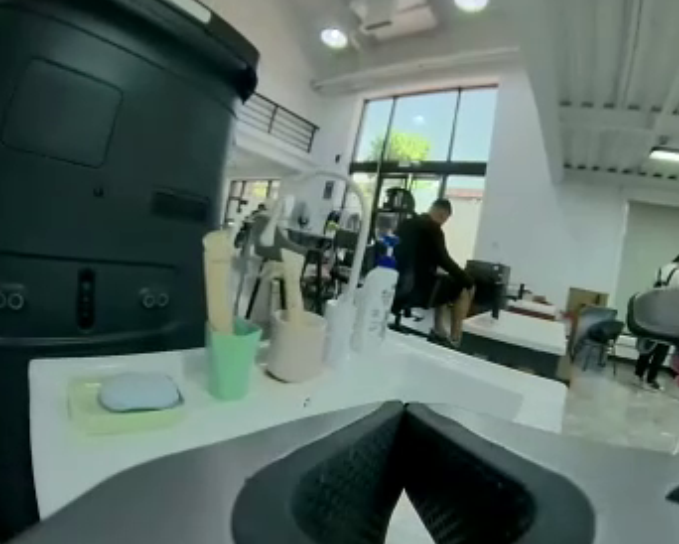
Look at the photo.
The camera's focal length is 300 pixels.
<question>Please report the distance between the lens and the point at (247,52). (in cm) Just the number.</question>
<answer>46.5</answer>
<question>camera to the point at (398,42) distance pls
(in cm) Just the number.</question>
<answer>487.9</answer>
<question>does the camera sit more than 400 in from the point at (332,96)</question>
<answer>no</answer>
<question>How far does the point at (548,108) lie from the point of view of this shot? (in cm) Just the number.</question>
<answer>216.7</answer>
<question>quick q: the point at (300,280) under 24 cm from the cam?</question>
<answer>no</answer>
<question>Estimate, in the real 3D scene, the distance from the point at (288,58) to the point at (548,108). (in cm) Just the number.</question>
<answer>532.4</answer>
